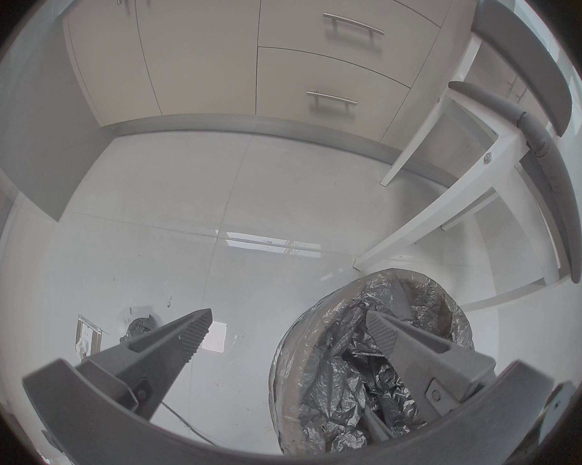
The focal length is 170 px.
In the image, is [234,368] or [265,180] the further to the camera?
[265,180]

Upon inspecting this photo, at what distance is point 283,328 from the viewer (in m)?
0.331

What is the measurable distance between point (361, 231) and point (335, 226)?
0.274ft

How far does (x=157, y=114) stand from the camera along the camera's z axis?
1.417 feet

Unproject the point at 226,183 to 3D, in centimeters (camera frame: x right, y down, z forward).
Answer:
(-19.6, -15.0, 47.5)

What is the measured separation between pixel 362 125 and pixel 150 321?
0.821 m

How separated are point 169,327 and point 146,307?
1.296 ft

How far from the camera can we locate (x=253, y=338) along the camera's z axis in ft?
1.022

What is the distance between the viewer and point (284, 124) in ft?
1.824

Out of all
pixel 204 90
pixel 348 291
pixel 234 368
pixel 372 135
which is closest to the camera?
pixel 348 291

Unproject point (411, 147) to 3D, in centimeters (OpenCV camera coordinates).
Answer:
(36.8, -25.9, 40.5)

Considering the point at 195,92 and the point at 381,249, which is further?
the point at 195,92

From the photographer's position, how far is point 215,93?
40.1cm

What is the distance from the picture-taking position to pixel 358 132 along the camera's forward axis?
1.684 ft

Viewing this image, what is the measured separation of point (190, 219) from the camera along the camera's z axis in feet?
1.340

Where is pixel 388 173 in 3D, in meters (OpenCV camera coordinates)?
(0.351, -0.209, 0.524)

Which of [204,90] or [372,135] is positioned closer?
[204,90]

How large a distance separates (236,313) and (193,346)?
296 mm

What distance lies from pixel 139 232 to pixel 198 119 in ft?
1.600

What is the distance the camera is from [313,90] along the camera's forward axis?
398 mm

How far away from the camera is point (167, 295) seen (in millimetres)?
316

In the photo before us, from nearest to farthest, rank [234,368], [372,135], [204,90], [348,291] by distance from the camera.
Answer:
[348,291]
[234,368]
[204,90]
[372,135]

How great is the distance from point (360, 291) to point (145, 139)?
0.949 metres
